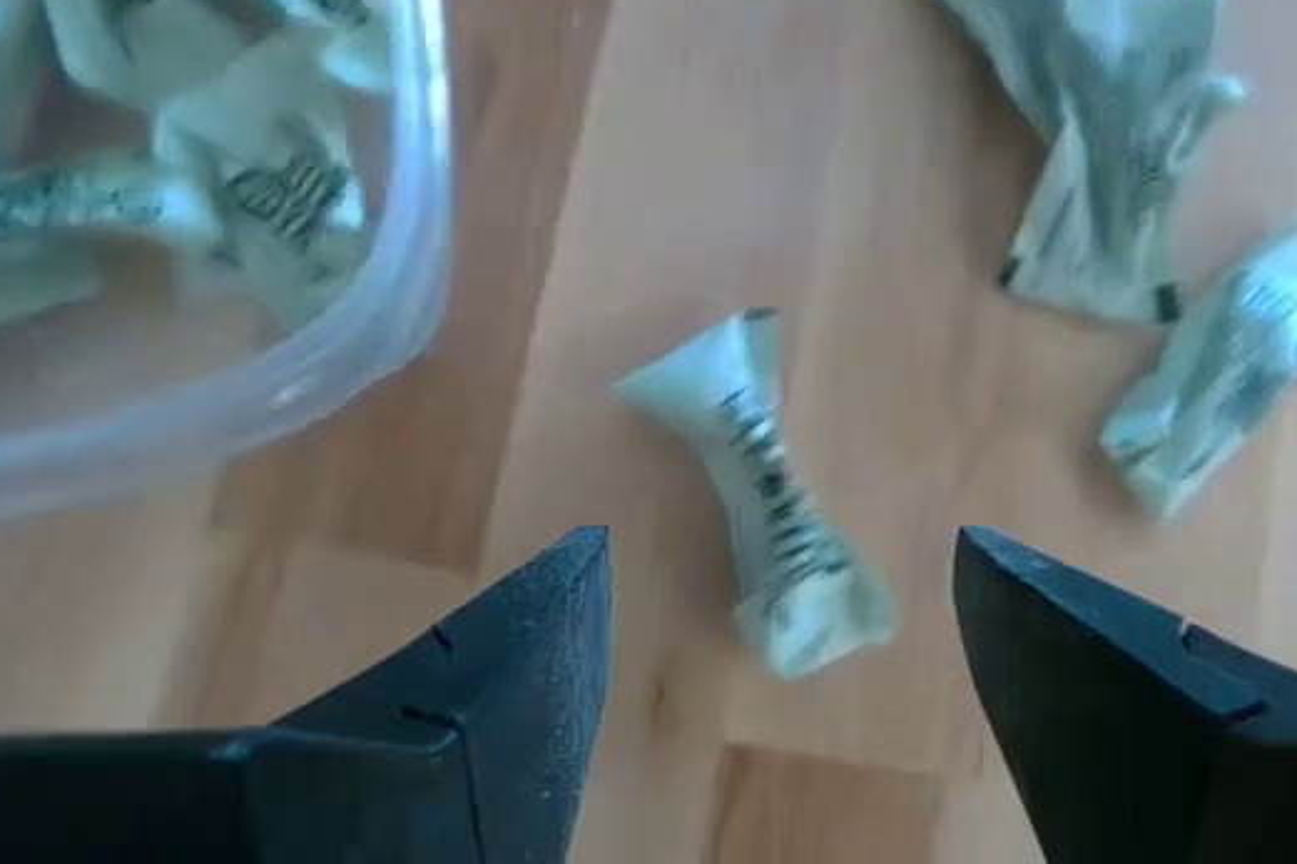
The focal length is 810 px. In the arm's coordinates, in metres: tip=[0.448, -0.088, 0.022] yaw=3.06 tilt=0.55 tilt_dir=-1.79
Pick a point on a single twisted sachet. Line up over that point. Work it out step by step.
Single twisted sachet: pixel (765, 516)
Going straight down, the gripper lands at: (770, 557)
Gap right in the picture ≈ 0.000 m
Gap up in the picture ≈ 0.006 m
Picture right, in the arm's axes = (cos(yaw), sin(yaw)) = (cos(3.06), sin(3.06)) = (-0.997, 0.082)
Picture up, in the arm's axes = (-sin(yaw), cos(yaw)) = (-0.082, -0.997)
Move = gap right × picture right + gap up × picture up = 0.000 × (-0.997, 0.082) + 0.006 × (-0.082, -0.997) = (0.000, -0.006) m
New position = tip + move = (0.448, -0.088) + (0.000, -0.006) = (0.448, -0.094) m
Length of the move = √(0.000² + (-0.006)²) = 0.006 m
Lined up before the move (within 0.02 m)? 0.006 < 0.02, so yes
